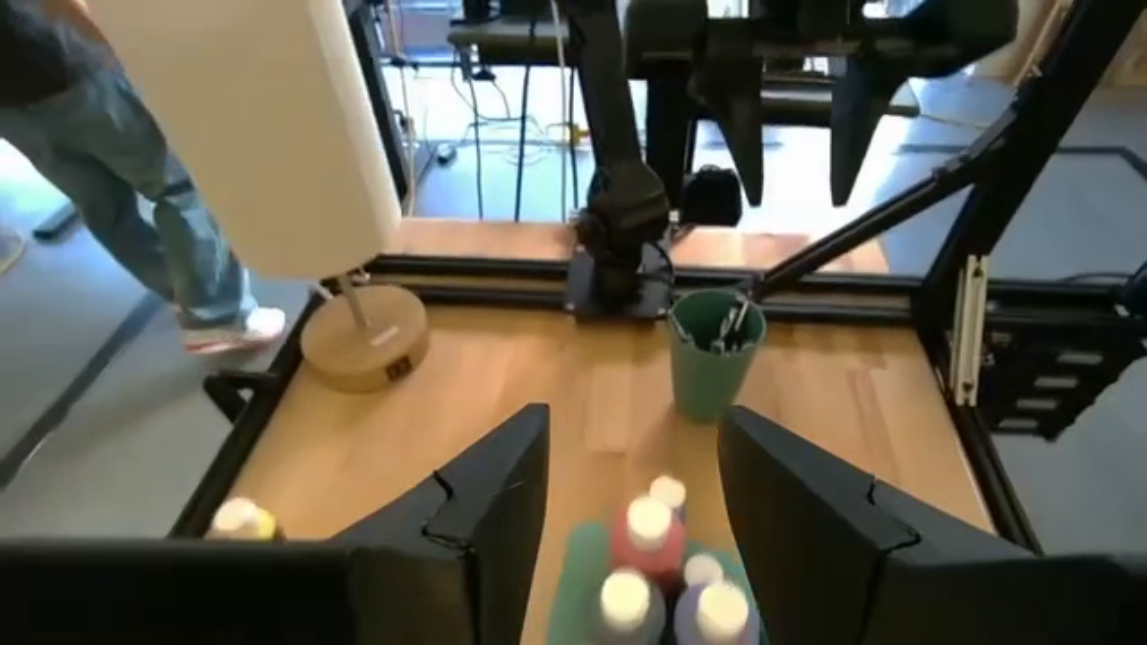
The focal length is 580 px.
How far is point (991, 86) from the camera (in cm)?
287.9
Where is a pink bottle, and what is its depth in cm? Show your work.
Location: (647, 531)
Edge pixels: (614, 521), (682, 559)
Size in the image = sqrt((682 - 614)^2 + (559 - 521)^2) = 78 px
True size ≈ 4.9 cm
Distance from the camera = focal length * true size / size in the image = 580 * 4.9 / 78 = 36.4 cm
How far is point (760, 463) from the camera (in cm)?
8.4
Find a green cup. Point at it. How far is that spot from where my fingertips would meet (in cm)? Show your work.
Where the fingertips would meet: at (632, 429), depth ≈ 11.0 cm
Green cup: at (707, 369), depth ≈ 51.5 cm
Forward = object depth - fingertip depth = 51.5 - 11.0 = 40.5 cm
Right of the fingertips ≈ 10.4 cm
Down from the fingertips ≈ 1.8 cm
Straight-line distance = sqrt(forward^2 + right^2 + down^2) = sqrt(40.5^2 + 10.4^2 + 1.8^2) = 41.9 cm
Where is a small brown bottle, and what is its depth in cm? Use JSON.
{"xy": [241, 522], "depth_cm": 43.6}
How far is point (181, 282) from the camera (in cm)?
154.5
